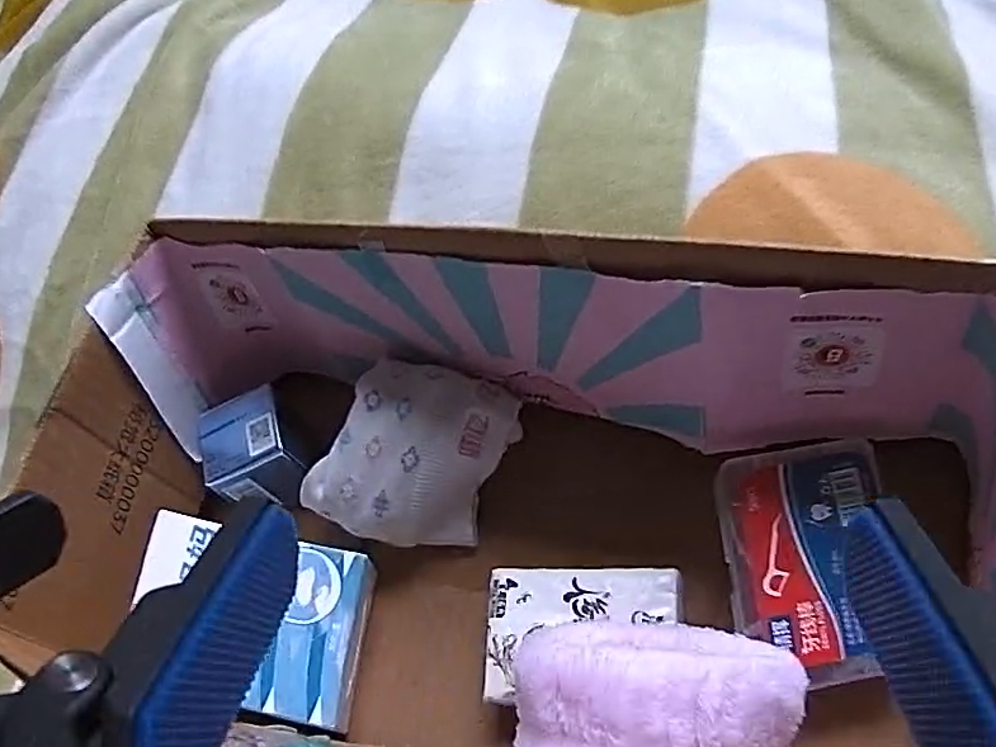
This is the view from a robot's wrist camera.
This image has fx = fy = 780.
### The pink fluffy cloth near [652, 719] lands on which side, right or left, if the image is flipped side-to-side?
Left.

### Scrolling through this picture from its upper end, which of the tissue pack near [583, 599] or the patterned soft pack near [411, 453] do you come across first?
The patterned soft pack.

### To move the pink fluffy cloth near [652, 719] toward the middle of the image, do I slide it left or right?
Left.

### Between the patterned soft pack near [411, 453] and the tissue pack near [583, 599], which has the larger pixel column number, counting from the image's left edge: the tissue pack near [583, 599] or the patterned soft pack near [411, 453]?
The tissue pack.

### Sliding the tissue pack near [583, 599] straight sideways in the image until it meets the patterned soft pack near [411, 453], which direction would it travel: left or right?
Left.

